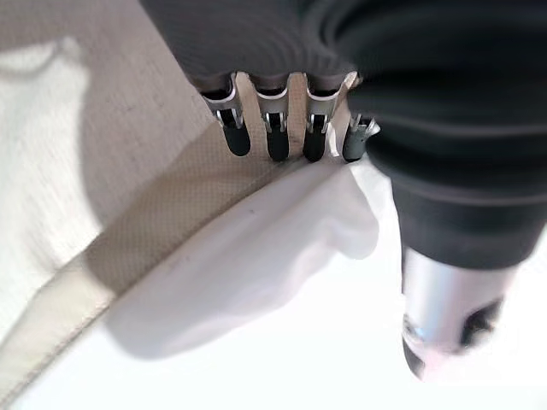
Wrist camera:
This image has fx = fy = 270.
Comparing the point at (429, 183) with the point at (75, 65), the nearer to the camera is the point at (429, 183).
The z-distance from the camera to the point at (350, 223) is one hundred seventy-four millimetres.
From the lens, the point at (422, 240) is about seventy-nine millimetres away.
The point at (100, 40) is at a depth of one hundred ninety-four millimetres.
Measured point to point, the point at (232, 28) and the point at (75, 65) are one hundred ninety-four millimetres apart.
